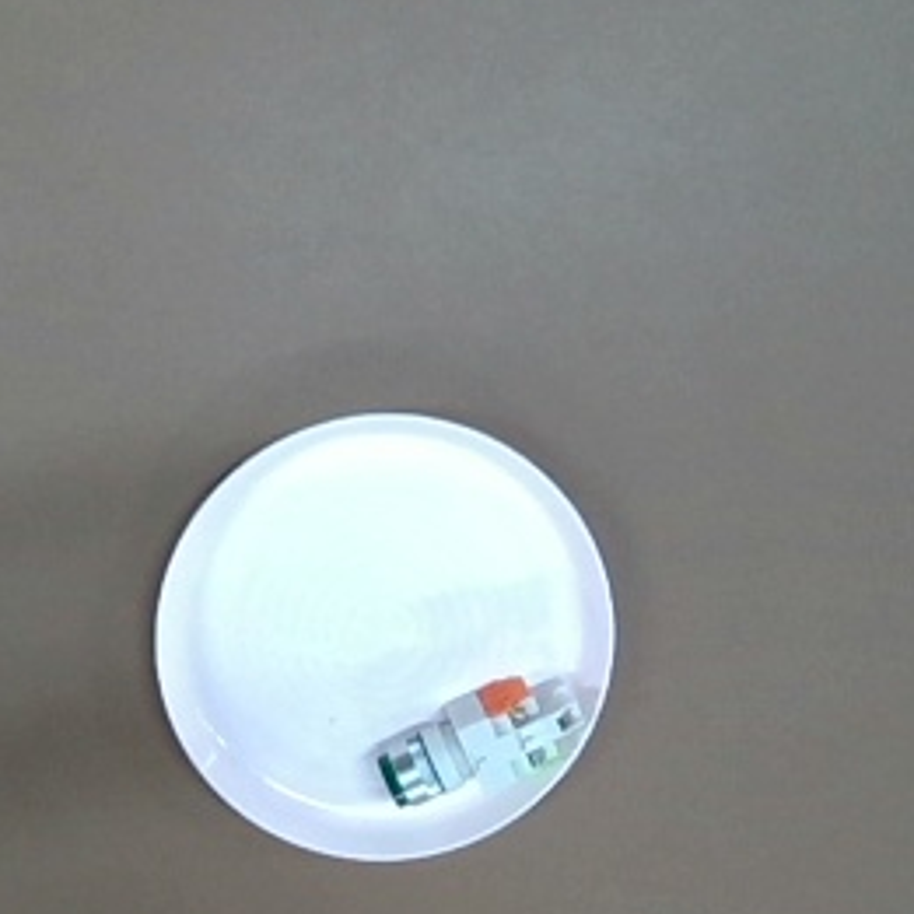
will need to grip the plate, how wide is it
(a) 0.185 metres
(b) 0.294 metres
(a) 0.185 metres

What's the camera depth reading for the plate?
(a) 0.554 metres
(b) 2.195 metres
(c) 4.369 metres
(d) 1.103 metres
(a) 0.554 metres

